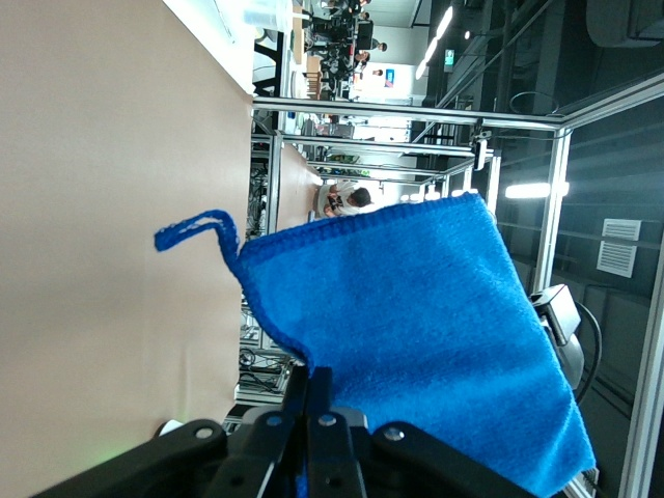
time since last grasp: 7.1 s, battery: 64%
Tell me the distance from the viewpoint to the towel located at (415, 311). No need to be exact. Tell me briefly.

Close to 19 cm.

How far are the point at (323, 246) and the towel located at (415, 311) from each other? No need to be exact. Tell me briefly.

About 5 cm apart.

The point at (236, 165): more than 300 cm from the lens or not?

no

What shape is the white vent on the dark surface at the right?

Rectangular, with slats

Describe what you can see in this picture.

A blue cloth with a loop at one corner is held in a black gripper beside a pale tabletop, with metal framing and people in a workspace behind, all seen sideways.

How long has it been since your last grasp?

7.1 s

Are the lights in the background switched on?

Yes, several bright white lights are glowing in the background.

